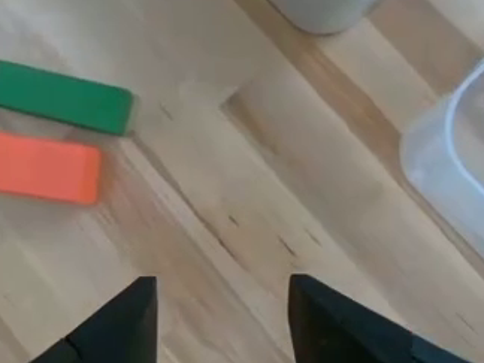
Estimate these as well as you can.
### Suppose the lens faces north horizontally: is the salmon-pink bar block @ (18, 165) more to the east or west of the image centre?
west

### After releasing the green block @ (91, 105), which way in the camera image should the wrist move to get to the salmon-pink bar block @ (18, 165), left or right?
left

